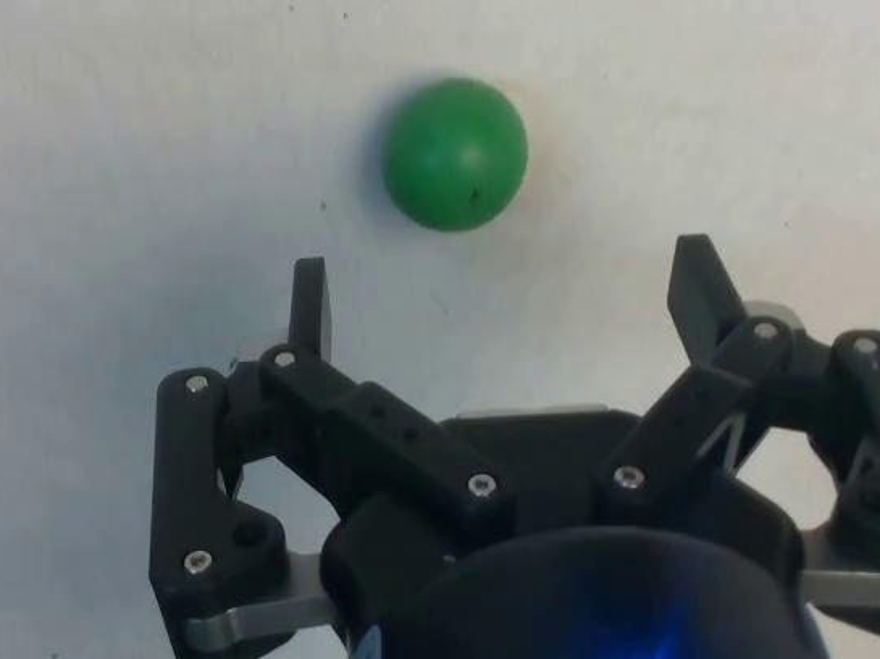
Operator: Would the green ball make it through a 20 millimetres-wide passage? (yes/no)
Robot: no
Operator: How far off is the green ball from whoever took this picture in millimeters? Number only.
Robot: 280
